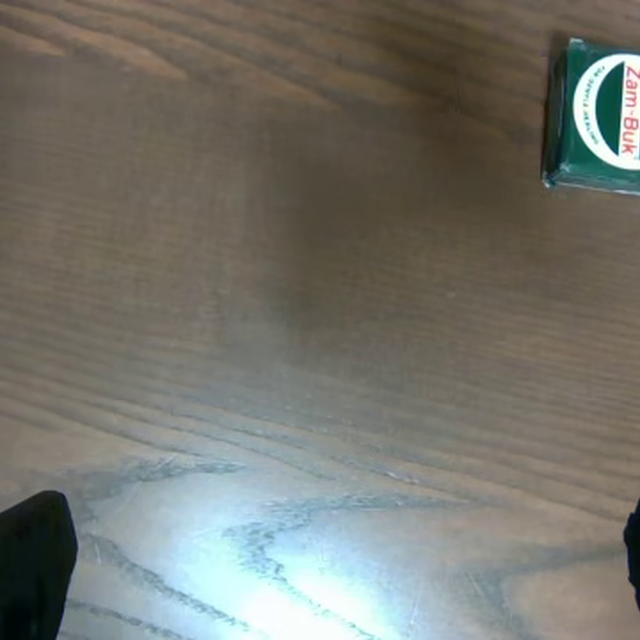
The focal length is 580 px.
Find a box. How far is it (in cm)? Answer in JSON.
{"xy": [619, 107], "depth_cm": 26.2}
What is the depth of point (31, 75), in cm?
28.4
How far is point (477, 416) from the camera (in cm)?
28.1
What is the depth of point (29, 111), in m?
0.283
